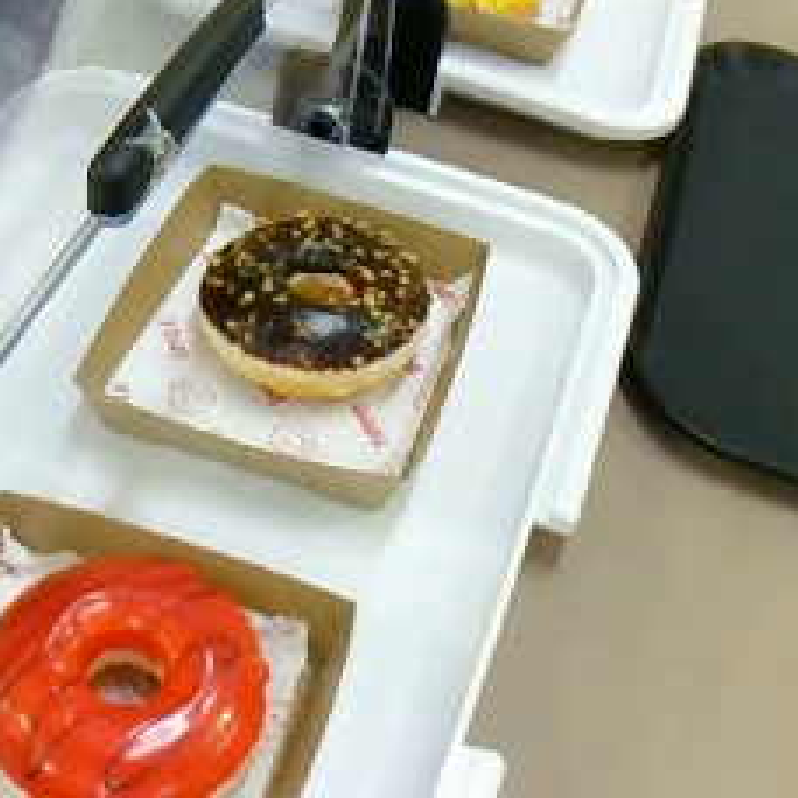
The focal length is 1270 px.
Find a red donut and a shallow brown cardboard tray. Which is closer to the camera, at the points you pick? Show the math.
Red donut: at (120, 761), depth ≈ 36.7 cm
Shallow brown cardboard tray: at (43, 523), depth ≈ 43.2 cm
Depths: 36.7 < 43.2
Closer to the camera: red donut
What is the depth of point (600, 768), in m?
0.418
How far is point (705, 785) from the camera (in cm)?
41.4
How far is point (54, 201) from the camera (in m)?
0.298
